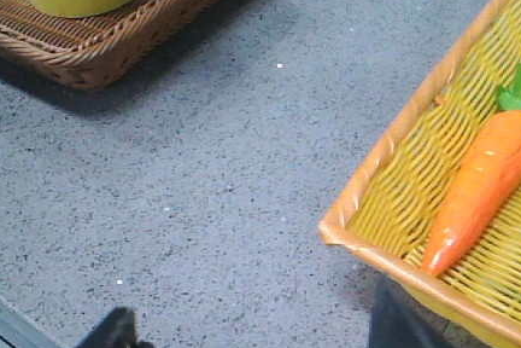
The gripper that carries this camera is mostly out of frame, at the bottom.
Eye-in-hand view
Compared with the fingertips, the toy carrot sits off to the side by 153 mm to the right.
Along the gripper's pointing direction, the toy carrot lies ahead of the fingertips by 256 mm.
